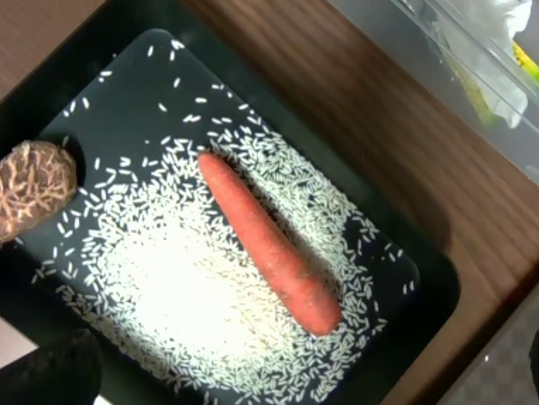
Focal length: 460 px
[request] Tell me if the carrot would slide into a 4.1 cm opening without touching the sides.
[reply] Yes
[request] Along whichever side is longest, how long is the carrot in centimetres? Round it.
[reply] Around 13 cm
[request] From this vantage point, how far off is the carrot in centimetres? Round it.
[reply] Around 28 cm
